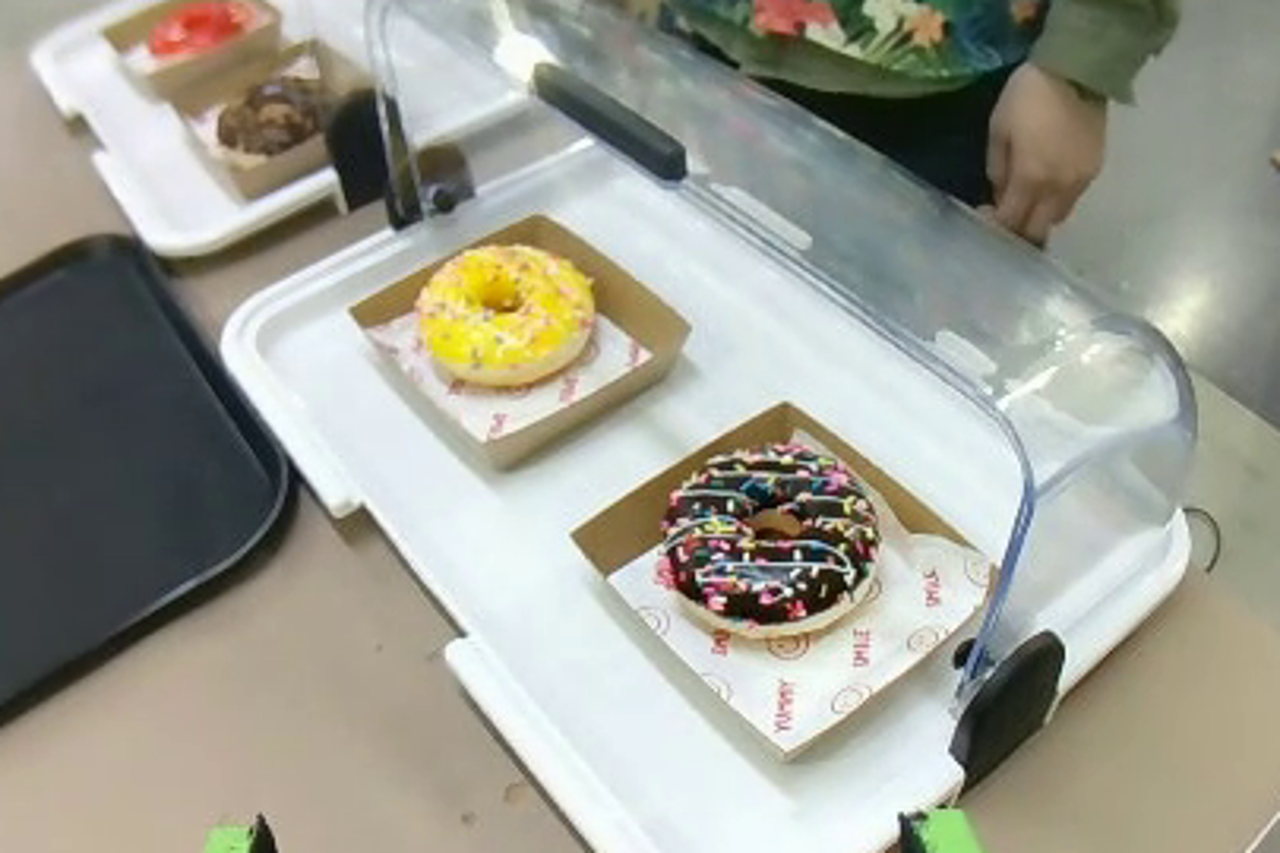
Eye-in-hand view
Panning which way, right or left, would be sensible if you want the black tray at (45, 472) centred in the shot?
=> Left
If the camera pans left, will the black tray at (45, 472) drift toward the middle of the frame?
=> Yes
